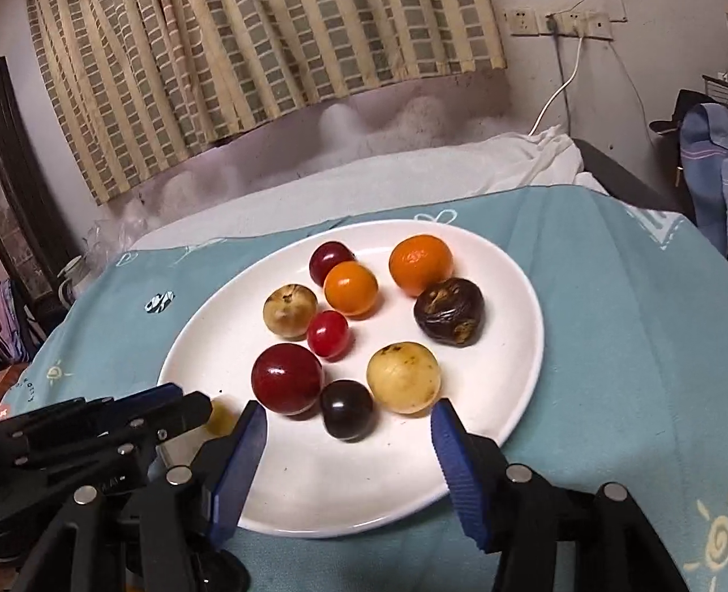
Q1. Give me the range from the camera to the surface at 244,170. [cm] Answer in a sentence.
A1. The depth of the surface at 244,170 is 104.1 cm.

Q2. Where in the image can you see a dark fruit?
A2. 347,409

Q3. Say the depth of the surface at 399,50. [cm] Answer in a sentence.
A3. In camera coordinates, the surface at 399,50 has a depth of 69.9 cm.

